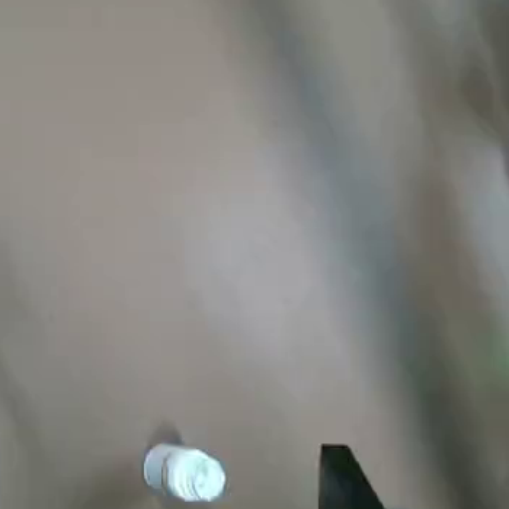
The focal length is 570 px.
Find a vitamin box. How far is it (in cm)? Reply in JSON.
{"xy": [185, 474], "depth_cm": 37.4}
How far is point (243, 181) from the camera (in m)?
0.510
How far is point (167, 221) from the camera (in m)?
0.449
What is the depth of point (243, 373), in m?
0.481
